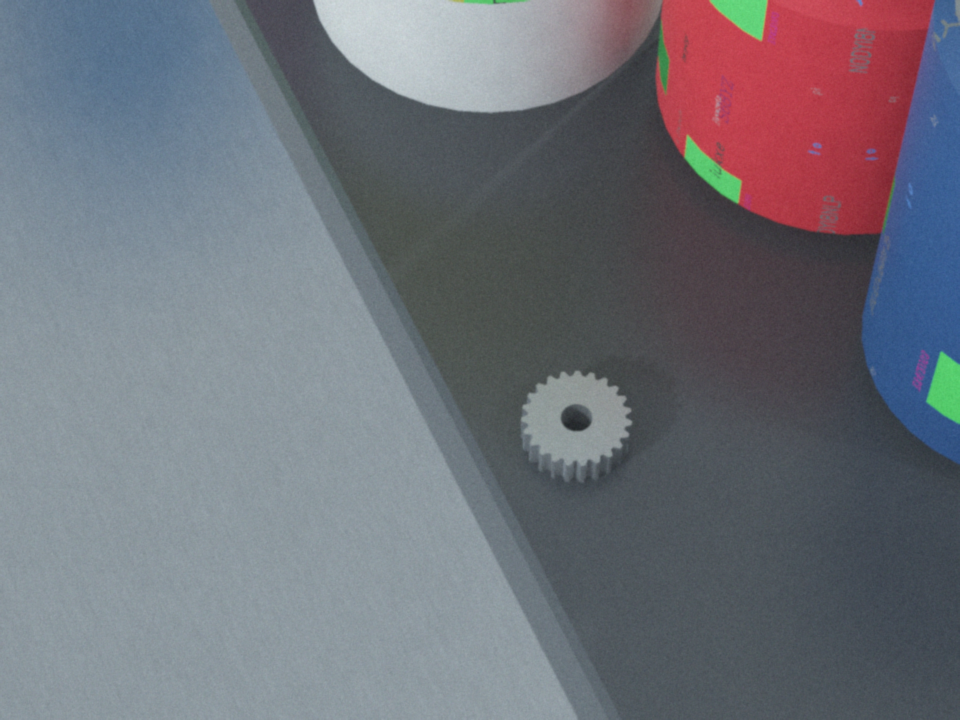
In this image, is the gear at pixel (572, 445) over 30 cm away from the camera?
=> yes
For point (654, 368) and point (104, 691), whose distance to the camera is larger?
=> point (104, 691)
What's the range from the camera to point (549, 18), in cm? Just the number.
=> 58.2
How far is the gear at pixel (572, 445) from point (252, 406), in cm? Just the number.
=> 80.9
